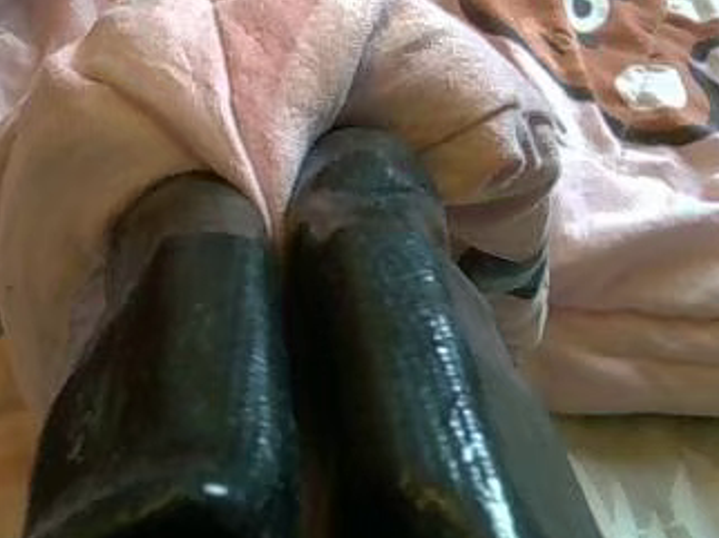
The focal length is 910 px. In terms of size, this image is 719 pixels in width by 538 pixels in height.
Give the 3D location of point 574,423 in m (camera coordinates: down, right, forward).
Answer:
(0.065, 0.090, 0.405)

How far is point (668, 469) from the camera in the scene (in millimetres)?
400

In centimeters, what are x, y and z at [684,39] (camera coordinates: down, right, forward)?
(-14.1, 19.5, 55.9)

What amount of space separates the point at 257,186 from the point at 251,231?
0.035 ft

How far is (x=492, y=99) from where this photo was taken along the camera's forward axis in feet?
0.362

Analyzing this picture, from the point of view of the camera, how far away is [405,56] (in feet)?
0.345

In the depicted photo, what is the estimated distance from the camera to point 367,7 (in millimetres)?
106

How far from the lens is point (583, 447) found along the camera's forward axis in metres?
0.399

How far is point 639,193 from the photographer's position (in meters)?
0.391

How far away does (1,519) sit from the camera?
0.307 metres

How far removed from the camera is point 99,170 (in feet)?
0.297

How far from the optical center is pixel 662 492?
1.291ft

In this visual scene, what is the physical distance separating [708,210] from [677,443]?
10.0cm

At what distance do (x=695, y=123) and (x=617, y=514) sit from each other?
0.235 meters

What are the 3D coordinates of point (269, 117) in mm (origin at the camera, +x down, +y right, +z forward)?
(-15, -9, 89)
